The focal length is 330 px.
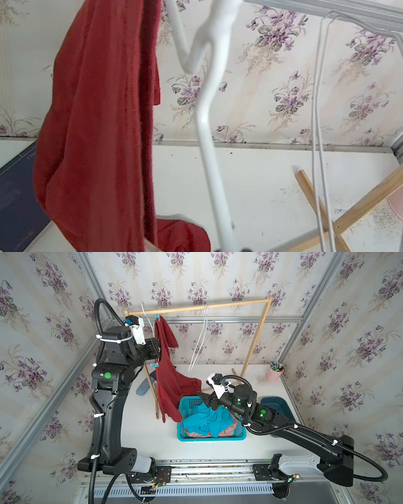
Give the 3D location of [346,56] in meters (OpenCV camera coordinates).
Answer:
(0.312, -0.140, 0.681)

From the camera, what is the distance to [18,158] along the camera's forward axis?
0.631 m

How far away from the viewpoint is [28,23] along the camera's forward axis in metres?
0.521

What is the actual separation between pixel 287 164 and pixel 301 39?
0.301 meters

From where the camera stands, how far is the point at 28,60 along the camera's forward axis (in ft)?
1.869

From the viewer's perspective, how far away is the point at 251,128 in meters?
0.806

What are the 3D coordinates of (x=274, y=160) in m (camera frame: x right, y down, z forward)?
(0.177, 0.071, 0.800)

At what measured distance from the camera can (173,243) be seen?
23.80 inches

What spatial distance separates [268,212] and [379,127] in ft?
1.411

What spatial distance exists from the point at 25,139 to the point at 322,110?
0.643 m

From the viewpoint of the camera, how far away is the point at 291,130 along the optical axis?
84.1cm

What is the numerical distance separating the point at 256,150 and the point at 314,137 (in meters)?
0.168

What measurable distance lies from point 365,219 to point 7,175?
73.2cm

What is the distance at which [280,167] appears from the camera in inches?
31.21

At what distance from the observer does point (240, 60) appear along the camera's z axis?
64.4 centimetres

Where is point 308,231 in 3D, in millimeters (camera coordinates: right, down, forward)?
(226, 202, 714)

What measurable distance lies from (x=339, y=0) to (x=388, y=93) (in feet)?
1.258

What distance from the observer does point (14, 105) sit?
2.088 feet
